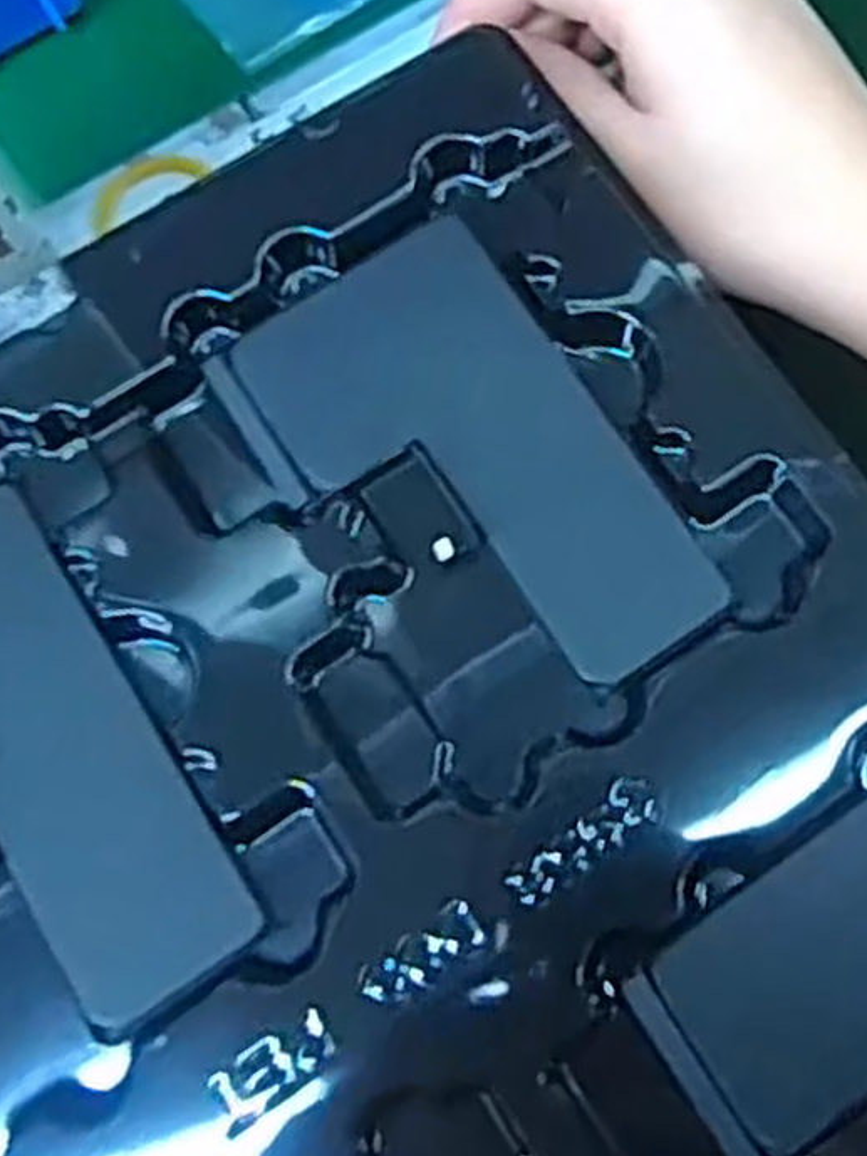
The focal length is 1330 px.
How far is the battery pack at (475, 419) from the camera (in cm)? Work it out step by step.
Opposite edges: (322, 288), (621, 686)
True size ≈ 9.4 cm
Apparent size = sqrt((621 - 322)^2 + (686 - 288)^2) = 498 px
Depth = focal length * true size / apparent size = 1330 * 9.4 / 498 = 25.1 cm
